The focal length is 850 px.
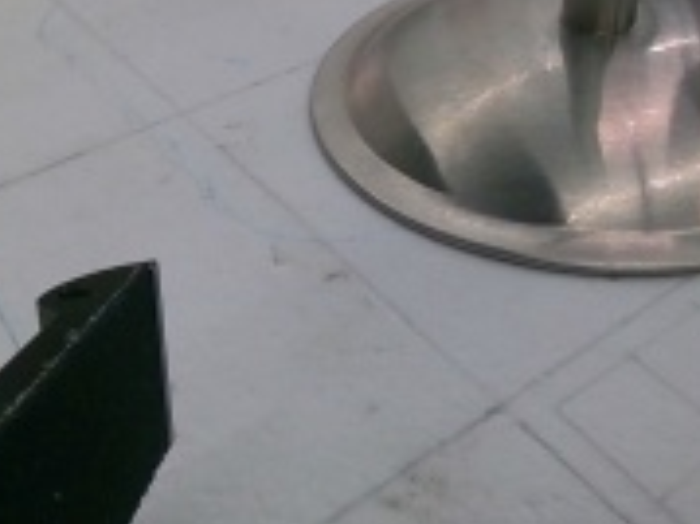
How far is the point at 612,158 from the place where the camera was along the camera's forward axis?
7.97 inches

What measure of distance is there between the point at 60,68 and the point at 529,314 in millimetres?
177

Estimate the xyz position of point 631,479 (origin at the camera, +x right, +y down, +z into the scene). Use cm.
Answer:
(4.9, 3.8, 14.4)

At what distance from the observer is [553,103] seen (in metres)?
0.218

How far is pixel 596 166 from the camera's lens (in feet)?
0.658

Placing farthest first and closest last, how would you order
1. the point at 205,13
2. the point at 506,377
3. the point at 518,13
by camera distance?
the point at 205,13 → the point at 518,13 → the point at 506,377

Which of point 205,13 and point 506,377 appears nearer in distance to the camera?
point 506,377

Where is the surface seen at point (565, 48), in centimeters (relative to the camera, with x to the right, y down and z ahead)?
(6.0, -5.9, 23.4)

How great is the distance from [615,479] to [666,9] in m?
0.158

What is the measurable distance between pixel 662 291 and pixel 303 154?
0.100 m

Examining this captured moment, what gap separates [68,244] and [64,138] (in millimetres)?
48

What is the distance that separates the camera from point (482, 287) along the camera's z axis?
18.3cm

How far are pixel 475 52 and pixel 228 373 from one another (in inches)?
4.91

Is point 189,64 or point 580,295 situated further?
point 189,64

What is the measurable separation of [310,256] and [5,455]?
0.129 m

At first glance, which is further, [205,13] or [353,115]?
[205,13]

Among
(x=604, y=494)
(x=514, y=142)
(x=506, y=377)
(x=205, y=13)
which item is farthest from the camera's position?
(x=205, y=13)

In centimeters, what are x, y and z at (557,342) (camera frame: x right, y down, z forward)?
(4.2, 1.6, 16.9)

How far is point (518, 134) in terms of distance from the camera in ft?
0.693

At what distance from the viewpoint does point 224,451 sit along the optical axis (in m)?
0.155

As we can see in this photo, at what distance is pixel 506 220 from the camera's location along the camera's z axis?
0.627 ft

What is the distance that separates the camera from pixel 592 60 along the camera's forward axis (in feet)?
0.750

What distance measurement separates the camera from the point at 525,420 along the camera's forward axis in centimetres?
15.5
